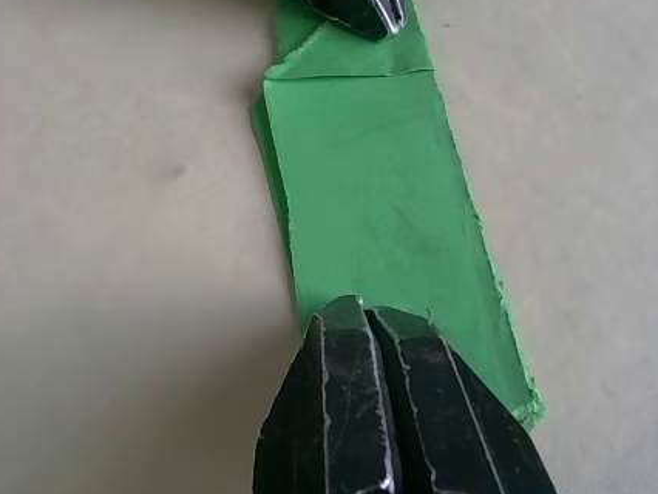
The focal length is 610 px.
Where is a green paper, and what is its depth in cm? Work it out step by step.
Location: (379, 219)
Endpoints: (288, 246), (467, 188)
Apparent size = sqrt((467 - 288)**2 + (246 - 188)**2) = 188 px
True size ~ 3.7 cm
Depth = focal length * true size / apparent size = 610 * 3.7 / 188 = 12.0 cm
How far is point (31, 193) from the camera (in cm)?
11.6
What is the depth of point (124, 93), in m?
0.127
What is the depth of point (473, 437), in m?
0.064
